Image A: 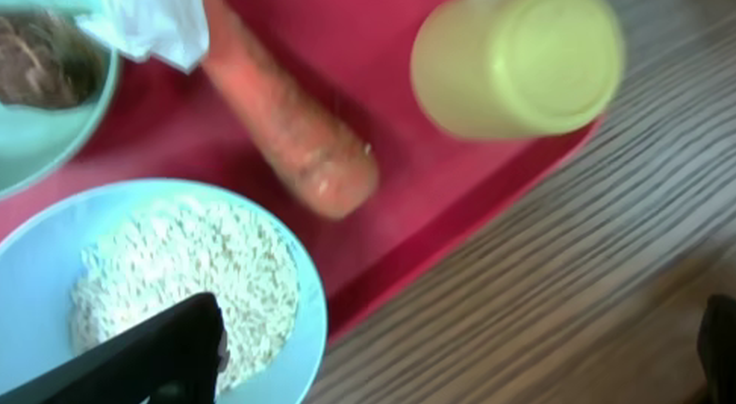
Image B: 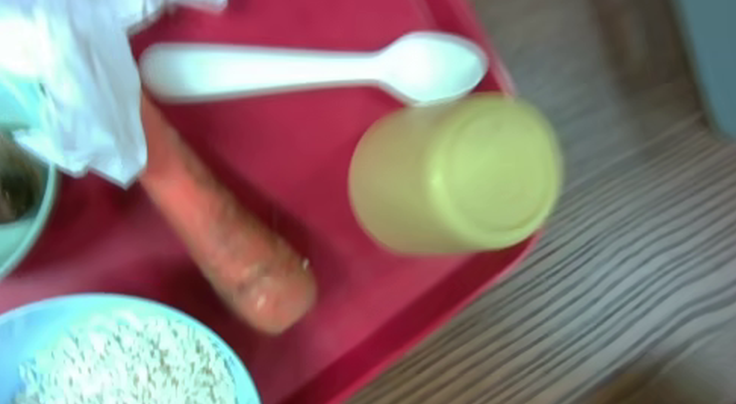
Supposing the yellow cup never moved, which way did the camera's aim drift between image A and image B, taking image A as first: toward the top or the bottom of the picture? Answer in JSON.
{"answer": "the top"}
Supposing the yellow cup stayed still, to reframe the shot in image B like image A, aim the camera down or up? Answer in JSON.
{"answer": "down"}
